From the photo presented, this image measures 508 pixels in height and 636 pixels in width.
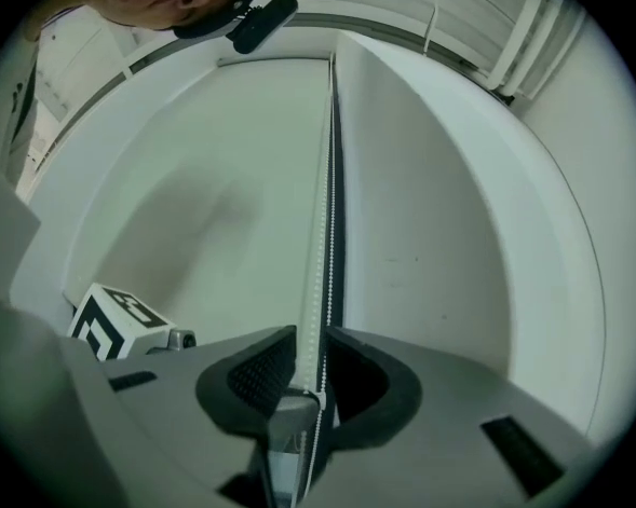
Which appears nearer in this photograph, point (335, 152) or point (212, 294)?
point (212, 294)

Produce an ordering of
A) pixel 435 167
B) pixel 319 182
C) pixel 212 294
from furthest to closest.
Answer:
pixel 319 182
pixel 212 294
pixel 435 167

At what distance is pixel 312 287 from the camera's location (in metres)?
0.225

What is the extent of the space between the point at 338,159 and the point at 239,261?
27.2cm

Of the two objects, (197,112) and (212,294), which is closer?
(212,294)

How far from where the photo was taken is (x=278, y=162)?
285mm

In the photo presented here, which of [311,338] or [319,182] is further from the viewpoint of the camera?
[319,182]

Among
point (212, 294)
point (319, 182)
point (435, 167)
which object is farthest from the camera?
point (319, 182)

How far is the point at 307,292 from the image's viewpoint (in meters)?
0.222

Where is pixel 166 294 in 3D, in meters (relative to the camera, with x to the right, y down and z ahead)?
(-0.232, 0.066, 0.192)

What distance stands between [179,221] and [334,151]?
13.04 inches

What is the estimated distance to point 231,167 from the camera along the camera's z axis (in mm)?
273

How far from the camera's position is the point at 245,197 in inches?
10.04

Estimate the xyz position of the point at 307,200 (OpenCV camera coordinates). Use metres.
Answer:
(-0.018, -0.091, 0.264)

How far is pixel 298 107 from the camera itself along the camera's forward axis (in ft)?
1.187

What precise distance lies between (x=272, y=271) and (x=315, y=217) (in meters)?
0.108

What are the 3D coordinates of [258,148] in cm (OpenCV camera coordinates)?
(-12.4, -22.4, 29.5)

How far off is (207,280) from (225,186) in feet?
0.568

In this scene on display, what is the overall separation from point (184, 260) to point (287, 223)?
17.7cm

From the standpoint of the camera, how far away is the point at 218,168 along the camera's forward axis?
0.270 meters

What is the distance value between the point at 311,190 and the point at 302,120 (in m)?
0.239

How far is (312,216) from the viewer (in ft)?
0.841

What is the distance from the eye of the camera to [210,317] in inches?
7.65
